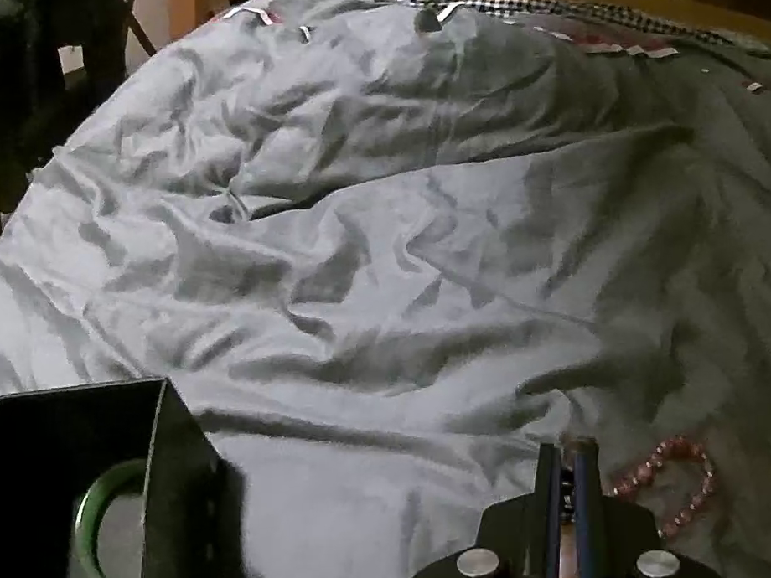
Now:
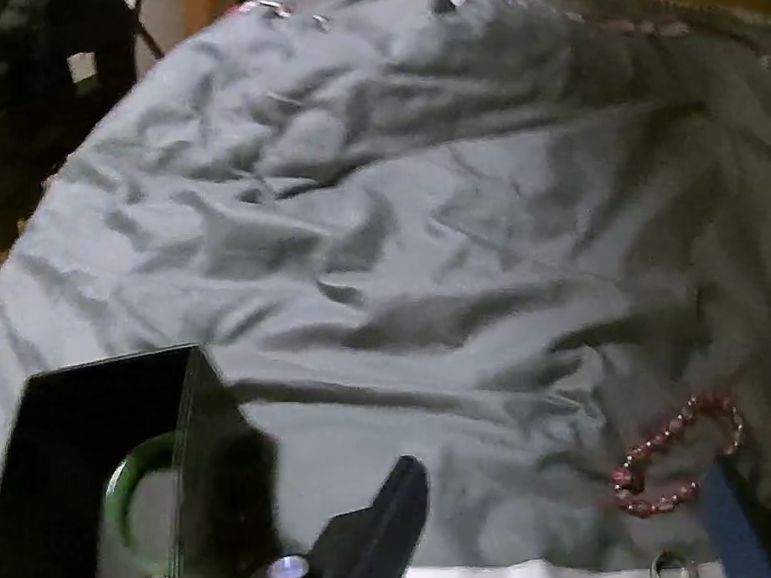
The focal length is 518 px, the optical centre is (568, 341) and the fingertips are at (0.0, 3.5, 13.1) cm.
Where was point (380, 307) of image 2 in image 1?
[348, 341]
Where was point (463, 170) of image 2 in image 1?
[439, 197]
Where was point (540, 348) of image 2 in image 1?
[508, 391]
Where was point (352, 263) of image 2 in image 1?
[321, 293]
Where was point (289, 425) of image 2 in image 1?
[255, 459]
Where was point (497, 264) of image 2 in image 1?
[468, 300]
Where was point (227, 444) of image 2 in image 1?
[195, 476]
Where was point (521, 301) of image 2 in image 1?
[491, 342]
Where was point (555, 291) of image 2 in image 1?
[525, 332]
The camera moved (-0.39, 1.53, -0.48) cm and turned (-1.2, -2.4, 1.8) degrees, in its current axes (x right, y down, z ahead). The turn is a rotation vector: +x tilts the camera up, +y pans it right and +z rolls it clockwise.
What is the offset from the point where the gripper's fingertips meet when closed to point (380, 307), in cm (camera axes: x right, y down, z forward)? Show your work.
In image 1: (348, 341)
Lens distortion: too large to triangulate
Estimated depth ≈ 24.3 cm
Right of the camera ≈ -9.3 cm
Down from the camera ≈ -1.7 cm
Offset = (right, down, depth) - fingertips = (-9.3, -1.7, 24.3) - (0.0, 3.5, 13.1) = (-9.3, -5.2, 11.2) cm
Is that point where the fingertips would close? no
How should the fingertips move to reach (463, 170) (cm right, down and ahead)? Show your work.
In image 1: (439, 197)
Lens distortion: too large to triangulate
Estimated depth ≈ 29.7 cm
Right of the camera ≈ -6.4 cm
Down from the camera ≈ -10.4 cm
Offset = (right, down, depth) - fingertips = (-6.4, -10.4, 29.7) - (0.0, 3.5, 13.1) = (-6.4, -13.9, 16.6) cm
Is that point where the fingertips would close? no
